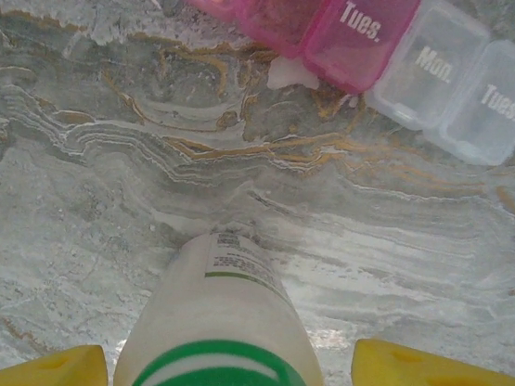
**With fingertips that can travel 10 inches in a straight line, would the gripper manage to reach the pill box @ (364, 37)? Yes or no?**
yes

**Would a person carrying the white bottle @ (220, 297) over to the pill box @ (364, 37) have to move it toward the right or the left side of the photo?**
right

**I need the gripper to get away from the white bottle @ (220, 297). In the image, should it go down or up?**
down

**With the pill box @ (364, 37) as the destination, does the white bottle @ (220, 297) travel closer to the camera or farther from the camera?**
farther

